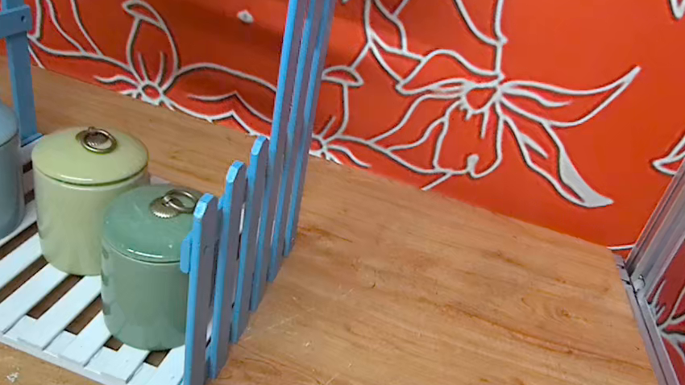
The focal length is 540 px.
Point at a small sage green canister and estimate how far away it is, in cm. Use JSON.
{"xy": [150, 221], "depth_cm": 35.9}
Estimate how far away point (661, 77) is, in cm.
62.5
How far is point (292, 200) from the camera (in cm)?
49.7
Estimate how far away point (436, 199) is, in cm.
69.5
